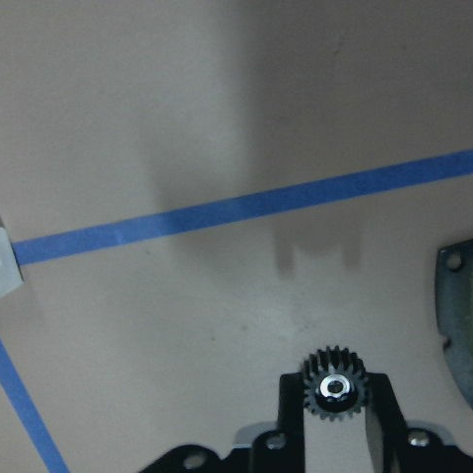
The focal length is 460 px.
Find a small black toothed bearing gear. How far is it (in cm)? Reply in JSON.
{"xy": [333, 371], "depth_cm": 15.0}
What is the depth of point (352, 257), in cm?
19.4
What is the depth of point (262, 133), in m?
0.174
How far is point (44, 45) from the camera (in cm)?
15.9
